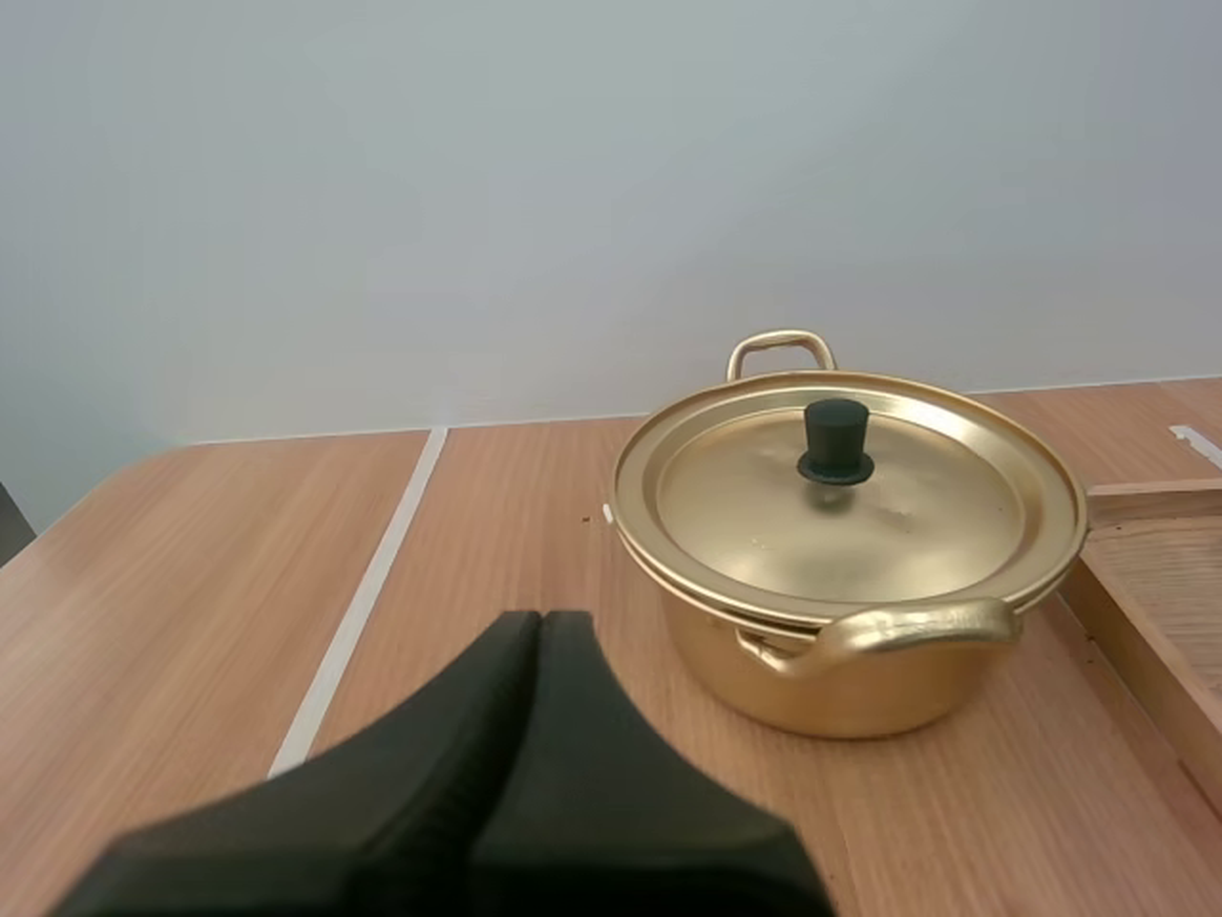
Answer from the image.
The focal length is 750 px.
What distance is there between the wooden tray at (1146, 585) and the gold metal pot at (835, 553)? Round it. 16 cm
